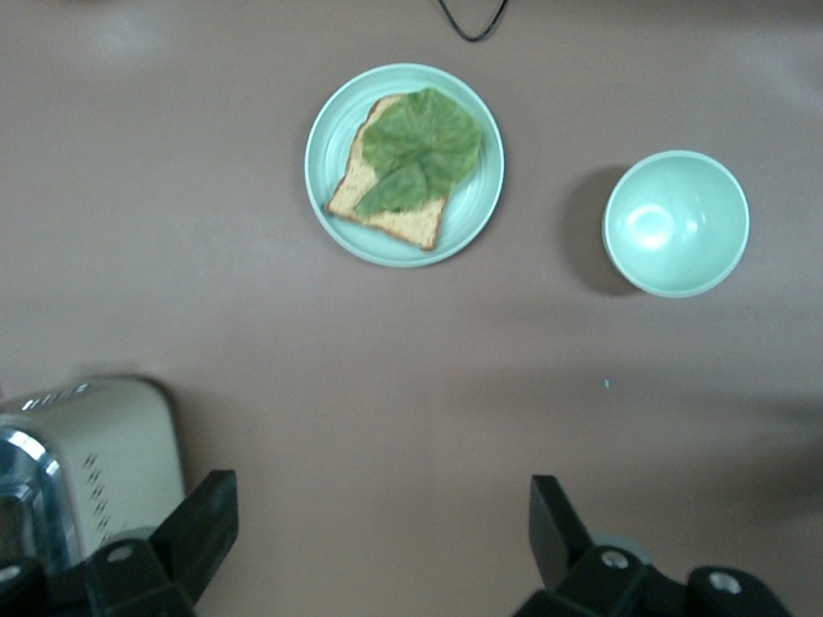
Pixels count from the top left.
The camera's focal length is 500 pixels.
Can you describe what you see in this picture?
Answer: A slice of bread topped with a green leaf sits on a mint-green plate beside a matching bowl on a greyish-brown surface, with a cream and silver appliance and black gripper parts along the bottom edge.
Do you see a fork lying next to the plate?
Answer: No, there is no fork next to the plate.
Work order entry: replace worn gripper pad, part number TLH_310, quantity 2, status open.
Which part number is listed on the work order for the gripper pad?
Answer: TLH_310
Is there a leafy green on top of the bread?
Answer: Yes, there is.
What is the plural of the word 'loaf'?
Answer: Loaves
What would you say the width of the pale green bowl at (675, 223) is? Report lengths in cm. Answer in JSON.
Answer: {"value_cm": 13.2}
